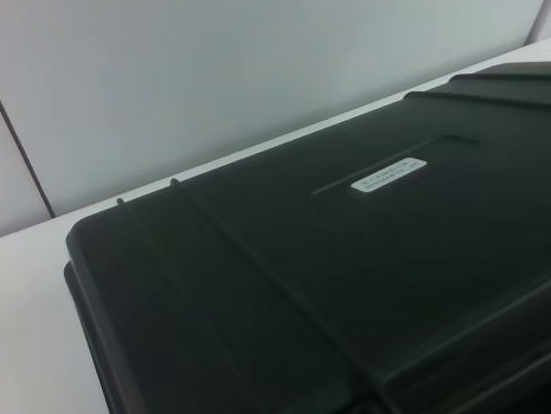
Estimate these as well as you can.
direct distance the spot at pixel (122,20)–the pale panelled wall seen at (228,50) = 3.0in
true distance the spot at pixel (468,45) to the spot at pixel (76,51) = 12.4in
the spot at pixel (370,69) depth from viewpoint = 20.5in
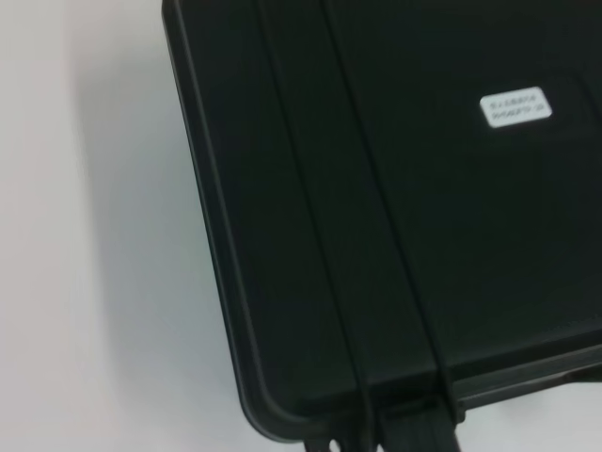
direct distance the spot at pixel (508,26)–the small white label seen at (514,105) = 1.7in
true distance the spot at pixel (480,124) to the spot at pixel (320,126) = 2.5in
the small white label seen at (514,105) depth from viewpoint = 9.1in
